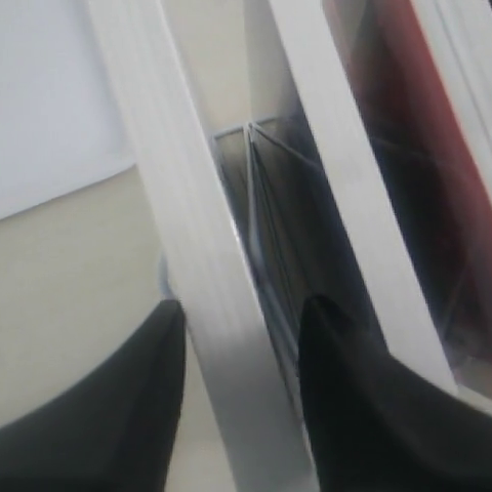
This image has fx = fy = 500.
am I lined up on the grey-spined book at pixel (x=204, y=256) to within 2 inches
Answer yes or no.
Yes
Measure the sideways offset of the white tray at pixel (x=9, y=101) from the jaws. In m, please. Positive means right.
-0.165
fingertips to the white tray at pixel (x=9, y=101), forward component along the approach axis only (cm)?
26.2
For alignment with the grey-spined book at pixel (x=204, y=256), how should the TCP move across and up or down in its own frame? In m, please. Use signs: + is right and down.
[-0.011, -0.023]
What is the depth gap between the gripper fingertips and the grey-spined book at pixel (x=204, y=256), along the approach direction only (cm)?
0.6
